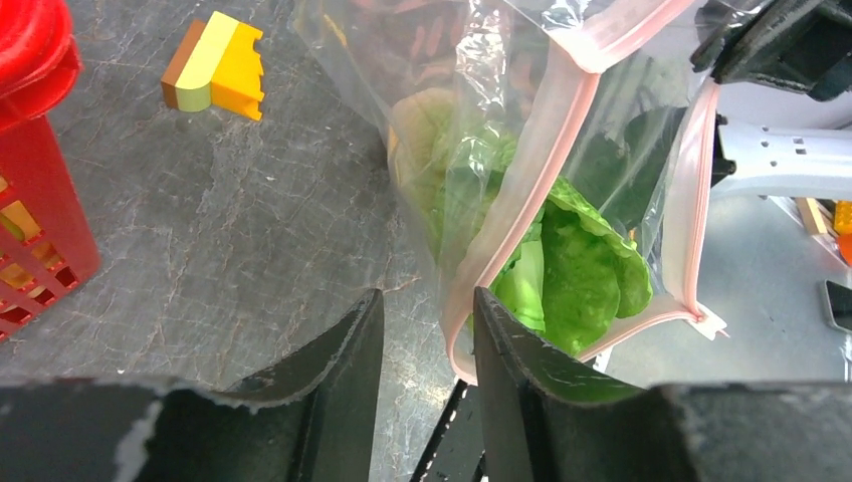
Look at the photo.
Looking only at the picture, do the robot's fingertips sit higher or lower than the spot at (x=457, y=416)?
higher

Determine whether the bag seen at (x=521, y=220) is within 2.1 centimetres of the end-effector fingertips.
nope

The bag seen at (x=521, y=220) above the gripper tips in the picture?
yep

